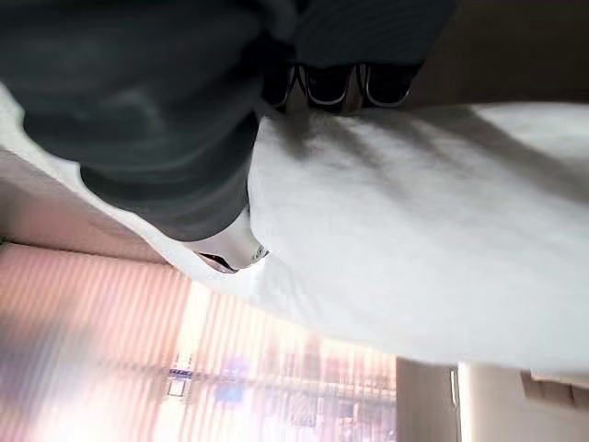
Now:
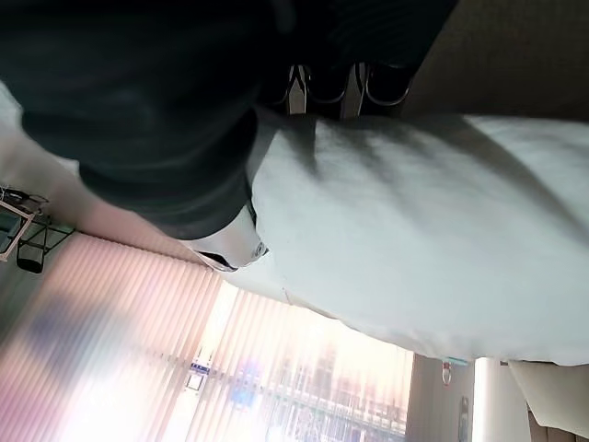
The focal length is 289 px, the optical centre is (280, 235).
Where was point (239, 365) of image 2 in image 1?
[223, 363]
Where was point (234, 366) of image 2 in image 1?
[218, 365]
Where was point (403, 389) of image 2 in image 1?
[389, 357]
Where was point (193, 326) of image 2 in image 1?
[167, 329]
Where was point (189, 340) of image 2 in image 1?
[164, 345]
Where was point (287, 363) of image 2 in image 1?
[274, 352]
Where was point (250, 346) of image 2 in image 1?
[233, 341]
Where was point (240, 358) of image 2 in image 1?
[224, 355]
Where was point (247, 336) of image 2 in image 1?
[227, 331]
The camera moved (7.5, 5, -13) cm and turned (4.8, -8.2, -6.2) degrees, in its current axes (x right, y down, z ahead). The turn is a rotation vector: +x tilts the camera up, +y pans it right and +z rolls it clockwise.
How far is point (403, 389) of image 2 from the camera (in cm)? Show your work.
In image 1: (389, 357)
Lens distortion: small
With the camera's turn undone = (389, 357) rotated by (-4.8, 8.2, 6.2) degrees = (428, 411)
Shift in x = 428 − 403 = 25 px
Pixels from centre = 428 − 280 = 148 px
Depth = (focal length × move right − pixels from centre × move ahead) / shift = (289 × 7.5 − 148 × (-13)) / 25 = (2167.5 − (-1924)) / 25 = 4091.5 / 25 = 163.7 cm
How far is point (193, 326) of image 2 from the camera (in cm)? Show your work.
In image 1: (167, 329)
Lens distortion: small
With the camera's turn undone = (167, 329) rotated by (-4.8, 8.2, 6.2) degrees = (199, 341)
Shift in y = 341 − 326 = 15 px
Pixels from centre = 341 − 235 = 106 px
Depth = (focal length × move down − pixels from centre × move ahead) / shift = (289 × 5 − 106 × (-13)) / 15 = (1445 − (-1378)) / 15 = 2823 / 15 = 188.2 cm
